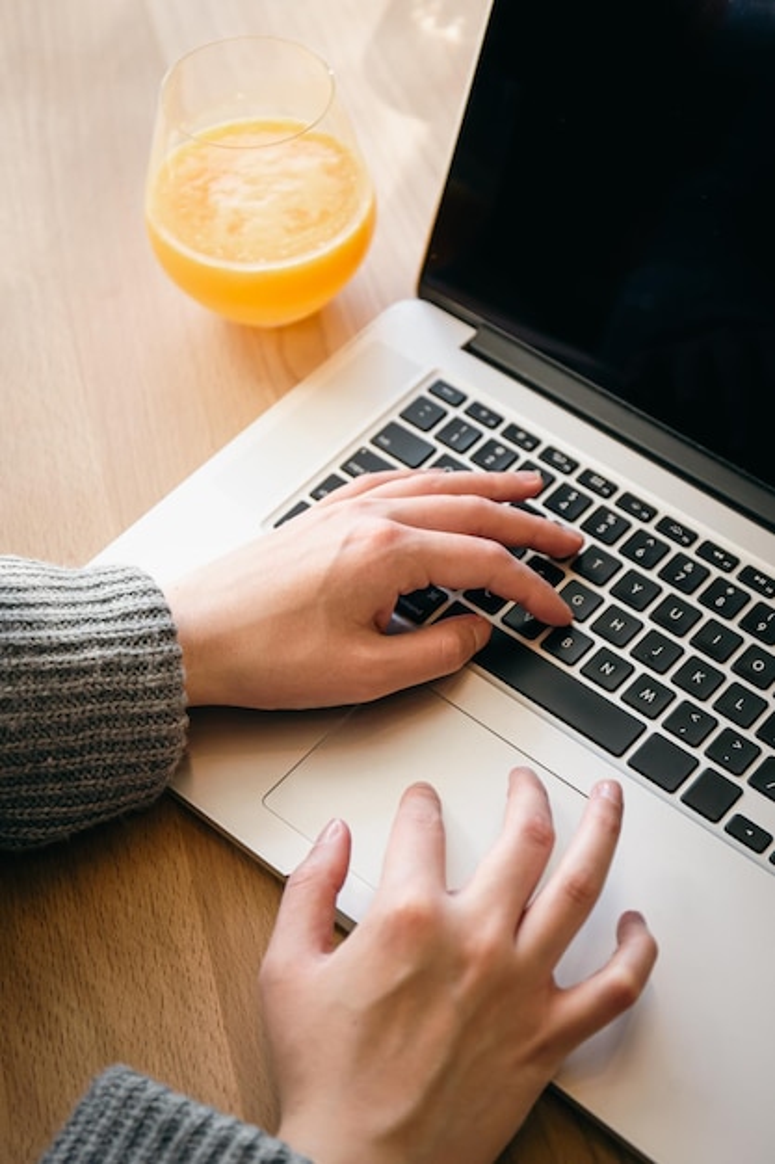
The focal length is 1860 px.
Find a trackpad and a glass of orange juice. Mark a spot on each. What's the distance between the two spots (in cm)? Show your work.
Trackpad: pixel (404, 759), depth ≈ 63.7 cm
Glass of orange juice: pixel (257, 181), depth ≈ 72.4 cm
Offset across the image ≈ 22.4 cm
Depth offset = 72.4 - 63.7 = 8.7 cm
Total distance = sqrt(offset across the image^2 + depth offset^2) = sqrt(22.4^2 + 8.7^2) = 24.0 cm
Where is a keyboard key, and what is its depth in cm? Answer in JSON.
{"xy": [560, 694], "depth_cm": 64.9}
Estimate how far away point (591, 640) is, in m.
0.661
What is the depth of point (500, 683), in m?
0.655
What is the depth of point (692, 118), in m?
0.652
